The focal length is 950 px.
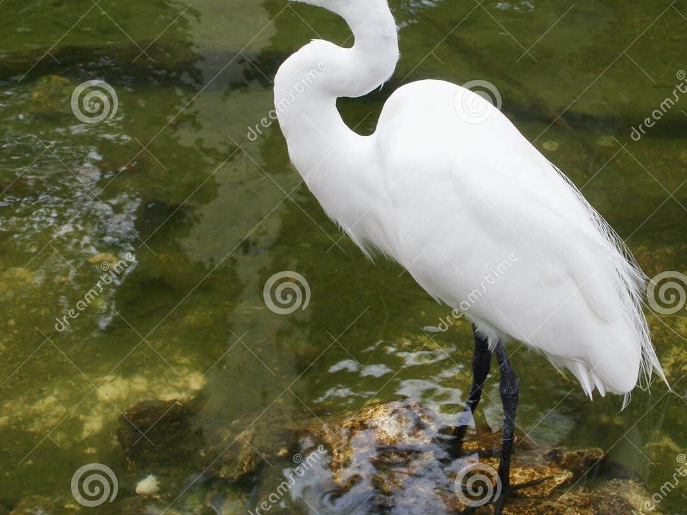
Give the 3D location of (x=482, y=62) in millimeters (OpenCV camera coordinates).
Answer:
(868, -1212, 5832)

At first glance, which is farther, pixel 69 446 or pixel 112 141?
pixel 112 141

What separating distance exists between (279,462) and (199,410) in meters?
0.54

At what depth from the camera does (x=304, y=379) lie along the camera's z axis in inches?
167

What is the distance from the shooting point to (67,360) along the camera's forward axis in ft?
13.9

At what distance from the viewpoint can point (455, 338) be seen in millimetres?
4435

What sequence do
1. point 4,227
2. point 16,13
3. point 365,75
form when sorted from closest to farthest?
1. point 365,75
2. point 4,227
3. point 16,13

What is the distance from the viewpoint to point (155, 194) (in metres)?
5.01

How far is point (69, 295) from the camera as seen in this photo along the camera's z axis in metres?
4.50

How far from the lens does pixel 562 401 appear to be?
417cm

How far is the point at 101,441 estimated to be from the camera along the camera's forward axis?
12.9 feet

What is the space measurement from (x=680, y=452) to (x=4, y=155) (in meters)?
3.70

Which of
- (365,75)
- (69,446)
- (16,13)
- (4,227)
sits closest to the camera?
(365,75)

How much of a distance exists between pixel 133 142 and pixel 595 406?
9.29ft

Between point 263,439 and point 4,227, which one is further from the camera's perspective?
point 4,227

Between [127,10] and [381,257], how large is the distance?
8.63 ft

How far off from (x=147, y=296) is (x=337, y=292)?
0.90 meters

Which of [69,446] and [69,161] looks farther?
[69,161]

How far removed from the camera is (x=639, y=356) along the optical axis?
3483mm

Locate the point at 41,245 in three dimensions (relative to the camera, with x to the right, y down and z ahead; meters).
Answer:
(-1.48, -0.06, 4.72)

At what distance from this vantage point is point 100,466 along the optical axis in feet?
12.6

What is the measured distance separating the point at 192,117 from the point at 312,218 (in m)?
1.04

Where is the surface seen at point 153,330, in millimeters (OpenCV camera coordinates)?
(-868, 330, 4404)
